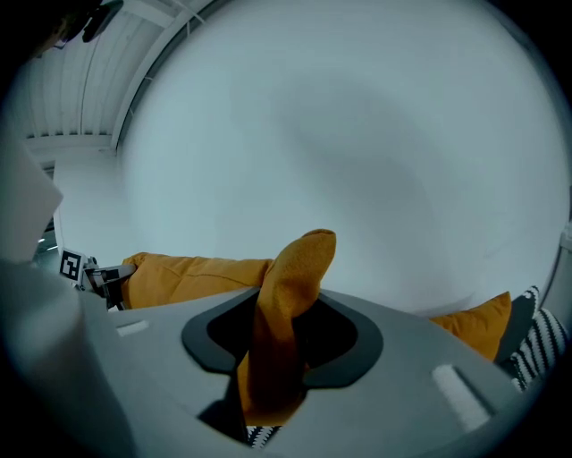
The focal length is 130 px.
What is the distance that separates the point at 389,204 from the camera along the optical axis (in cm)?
24.4

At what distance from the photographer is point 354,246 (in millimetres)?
290

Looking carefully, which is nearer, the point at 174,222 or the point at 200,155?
the point at 200,155

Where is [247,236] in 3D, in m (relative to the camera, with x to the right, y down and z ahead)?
(-0.116, 0.031, 0.393)

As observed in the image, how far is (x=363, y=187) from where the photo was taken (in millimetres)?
258

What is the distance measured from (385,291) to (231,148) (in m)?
0.58

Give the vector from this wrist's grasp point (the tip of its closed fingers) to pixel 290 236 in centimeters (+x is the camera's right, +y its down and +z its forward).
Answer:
(1.9, -2.7, 23.6)

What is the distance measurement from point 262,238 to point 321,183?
0.697ft

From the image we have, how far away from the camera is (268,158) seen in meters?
0.32

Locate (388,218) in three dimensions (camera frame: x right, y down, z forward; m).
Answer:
(0.220, -0.016, 0.251)

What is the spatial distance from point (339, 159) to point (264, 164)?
18.0 centimetres

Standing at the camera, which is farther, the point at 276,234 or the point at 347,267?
the point at 276,234

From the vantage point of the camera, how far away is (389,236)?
0.26m

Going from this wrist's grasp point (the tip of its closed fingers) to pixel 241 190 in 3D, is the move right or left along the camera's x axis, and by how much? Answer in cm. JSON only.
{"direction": "left", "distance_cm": 11.9}

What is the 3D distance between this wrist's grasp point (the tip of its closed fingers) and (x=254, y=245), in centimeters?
29.7

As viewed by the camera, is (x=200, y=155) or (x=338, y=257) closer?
(x=338, y=257)

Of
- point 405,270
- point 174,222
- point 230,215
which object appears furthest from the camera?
point 174,222

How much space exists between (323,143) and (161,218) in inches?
34.10

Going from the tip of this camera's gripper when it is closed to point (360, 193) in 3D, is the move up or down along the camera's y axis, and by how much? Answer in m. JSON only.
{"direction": "up", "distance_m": 0.123}

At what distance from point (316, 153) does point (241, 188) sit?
0.22 m

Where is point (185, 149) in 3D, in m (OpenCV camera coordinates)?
(-0.405, -0.308, 0.426)

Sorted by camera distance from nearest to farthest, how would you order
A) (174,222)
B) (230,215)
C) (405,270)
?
(405,270) < (230,215) < (174,222)

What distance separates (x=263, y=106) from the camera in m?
0.29

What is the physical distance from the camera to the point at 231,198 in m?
0.39

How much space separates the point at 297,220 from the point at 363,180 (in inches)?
6.89

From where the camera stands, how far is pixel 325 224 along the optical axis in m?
0.30

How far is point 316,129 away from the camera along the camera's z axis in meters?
0.26
